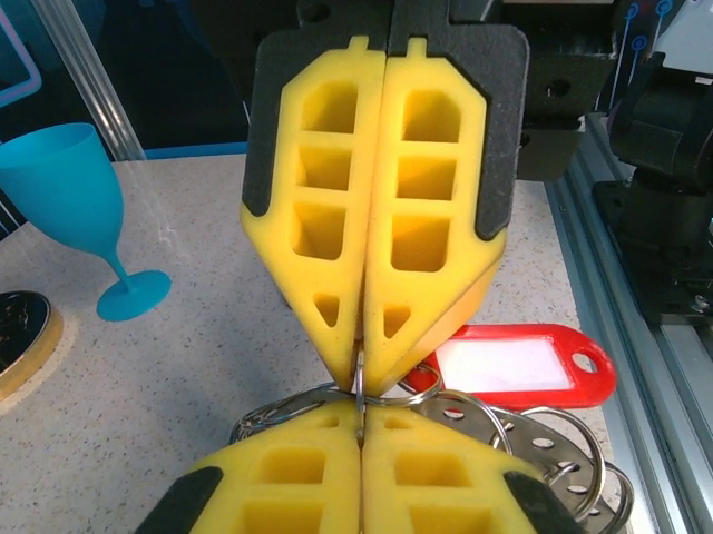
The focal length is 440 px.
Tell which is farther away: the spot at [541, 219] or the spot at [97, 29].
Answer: The spot at [97, 29].
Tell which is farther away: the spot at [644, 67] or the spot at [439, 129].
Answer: The spot at [644, 67].
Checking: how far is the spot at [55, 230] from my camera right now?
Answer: 13.9 in.
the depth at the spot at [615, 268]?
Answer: 14.5 in.
